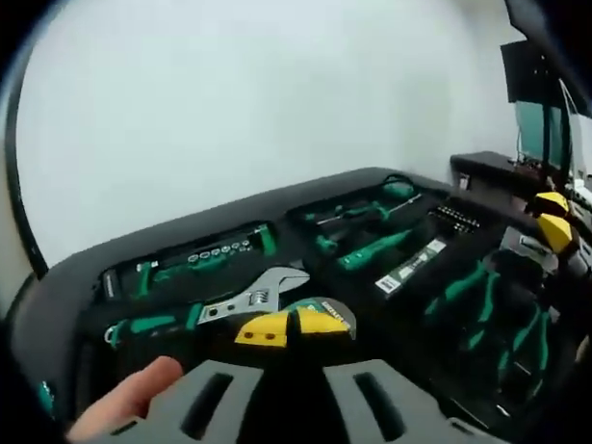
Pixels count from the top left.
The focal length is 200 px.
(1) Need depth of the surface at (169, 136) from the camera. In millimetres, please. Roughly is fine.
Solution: Approximately 369 millimetres.
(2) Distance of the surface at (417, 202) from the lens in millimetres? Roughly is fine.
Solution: Maybe 279 millimetres.
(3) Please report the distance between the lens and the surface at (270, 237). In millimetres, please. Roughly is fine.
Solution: Roughly 238 millimetres.
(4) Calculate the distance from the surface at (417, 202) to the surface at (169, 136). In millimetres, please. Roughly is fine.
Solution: The distance is about 515 millimetres.
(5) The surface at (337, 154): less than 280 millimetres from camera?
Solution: No.
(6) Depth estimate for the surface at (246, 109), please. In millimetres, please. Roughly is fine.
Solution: The surface at (246, 109) sits about 424 millimetres away.
